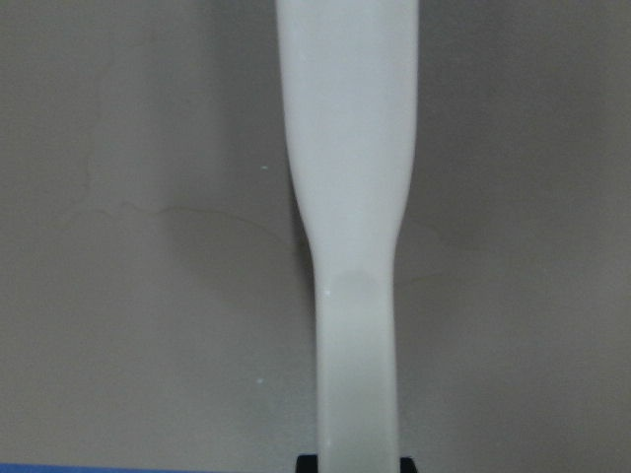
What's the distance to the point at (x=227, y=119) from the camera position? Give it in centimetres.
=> Estimated at 19.1 centimetres.
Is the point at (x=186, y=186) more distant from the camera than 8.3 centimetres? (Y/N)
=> Y
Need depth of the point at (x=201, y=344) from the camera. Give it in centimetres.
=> 21.7 centimetres or so.
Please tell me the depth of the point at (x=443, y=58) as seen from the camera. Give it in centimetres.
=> Around 18.2 centimetres.
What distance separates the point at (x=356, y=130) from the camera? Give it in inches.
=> Approximately 4.9 inches.
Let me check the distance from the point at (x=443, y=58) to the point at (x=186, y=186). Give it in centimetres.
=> That's roughly 11.9 centimetres.
